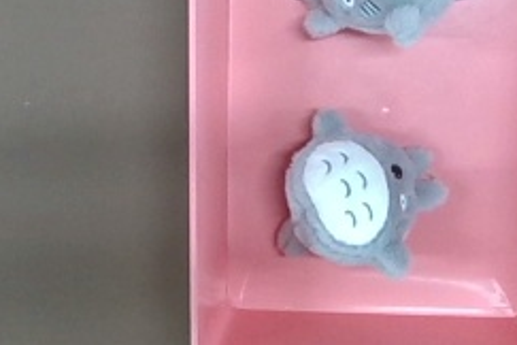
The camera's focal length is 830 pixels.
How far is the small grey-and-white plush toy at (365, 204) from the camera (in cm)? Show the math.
Actual span ≈ 8.9 cm
Edge pixels: (288, 173), (412, 224)
Apparent span = √((412 - 288)² + (224 - 173)²) = 134 px
Distance from the camera = focal length × actual span / apparent span = 830 × 8.9 / 134 = 55.1 cm
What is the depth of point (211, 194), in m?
0.550
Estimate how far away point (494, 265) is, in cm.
60.2
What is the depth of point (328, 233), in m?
0.526
